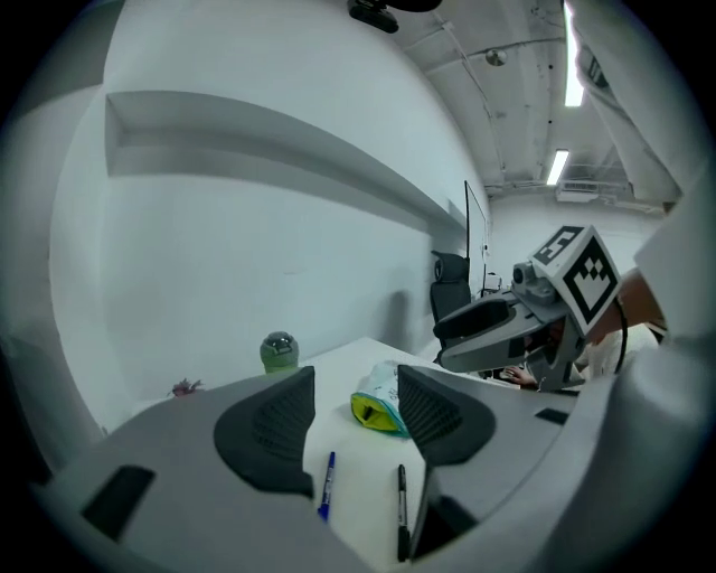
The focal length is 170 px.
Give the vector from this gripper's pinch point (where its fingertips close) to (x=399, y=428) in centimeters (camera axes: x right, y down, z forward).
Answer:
(6.8, 20.6, 13.6)

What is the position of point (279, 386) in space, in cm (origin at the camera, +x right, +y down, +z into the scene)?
(-3.5, 4.6, 6.5)

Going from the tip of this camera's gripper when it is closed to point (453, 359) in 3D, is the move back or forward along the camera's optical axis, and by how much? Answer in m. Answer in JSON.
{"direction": "forward", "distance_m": 0.025}

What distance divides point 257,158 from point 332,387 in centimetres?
71.1

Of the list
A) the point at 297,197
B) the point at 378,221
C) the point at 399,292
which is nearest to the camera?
the point at 297,197

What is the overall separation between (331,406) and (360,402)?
86 millimetres

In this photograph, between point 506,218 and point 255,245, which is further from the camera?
point 506,218

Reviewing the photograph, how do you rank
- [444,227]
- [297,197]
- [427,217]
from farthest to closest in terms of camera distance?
[444,227], [427,217], [297,197]

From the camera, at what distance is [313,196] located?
0.568 metres

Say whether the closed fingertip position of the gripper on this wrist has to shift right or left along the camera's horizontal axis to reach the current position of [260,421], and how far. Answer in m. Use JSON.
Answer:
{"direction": "left", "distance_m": 0.044}

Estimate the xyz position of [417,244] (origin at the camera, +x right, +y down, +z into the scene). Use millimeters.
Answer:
(418, -279, 1120)

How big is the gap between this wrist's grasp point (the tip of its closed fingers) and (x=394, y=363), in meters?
0.372

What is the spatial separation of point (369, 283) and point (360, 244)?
19.5 cm

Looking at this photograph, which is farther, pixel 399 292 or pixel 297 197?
pixel 399 292

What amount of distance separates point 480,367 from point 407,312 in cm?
101.9

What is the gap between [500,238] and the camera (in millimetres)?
3147

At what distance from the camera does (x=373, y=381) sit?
357 mm

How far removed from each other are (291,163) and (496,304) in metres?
0.672

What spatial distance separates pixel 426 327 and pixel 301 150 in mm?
1455

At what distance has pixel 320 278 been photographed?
62.9cm

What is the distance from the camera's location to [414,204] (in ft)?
3.277

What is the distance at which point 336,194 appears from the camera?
24.87 inches

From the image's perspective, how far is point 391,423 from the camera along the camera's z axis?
0.264 metres

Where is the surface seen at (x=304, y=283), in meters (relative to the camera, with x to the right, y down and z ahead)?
(-0.189, -0.003, 0.586)

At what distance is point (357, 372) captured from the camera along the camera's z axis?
46.7cm

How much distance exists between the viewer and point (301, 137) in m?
0.410

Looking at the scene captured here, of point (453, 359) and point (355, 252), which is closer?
point (453, 359)
